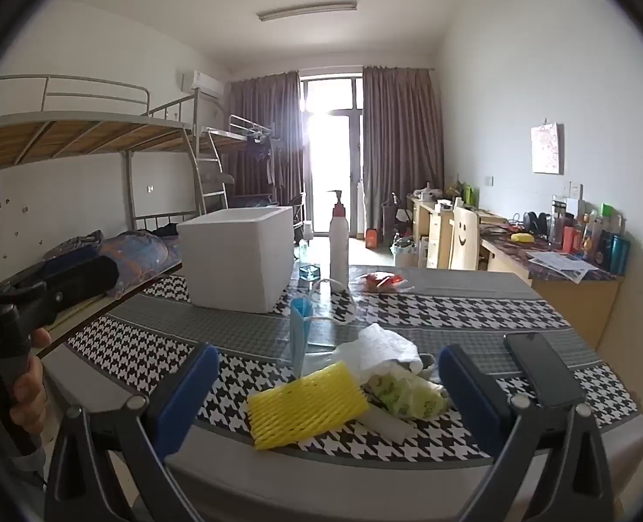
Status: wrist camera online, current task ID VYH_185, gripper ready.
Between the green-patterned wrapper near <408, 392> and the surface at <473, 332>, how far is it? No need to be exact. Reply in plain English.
The Euclidean distance from the surface at <473, 332> to the green-patterned wrapper near <408, 392> measures 206 mm.
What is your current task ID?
My current task ID is VYH_185.
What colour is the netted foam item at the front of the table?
The netted foam item is yellow.
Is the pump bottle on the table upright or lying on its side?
The pump bottle is standing upright.
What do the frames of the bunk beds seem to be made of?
Metal tubing
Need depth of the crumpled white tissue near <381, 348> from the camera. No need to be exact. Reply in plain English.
The photo places the crumpled white tissue near <381, 348> at a depth of 259 mm.
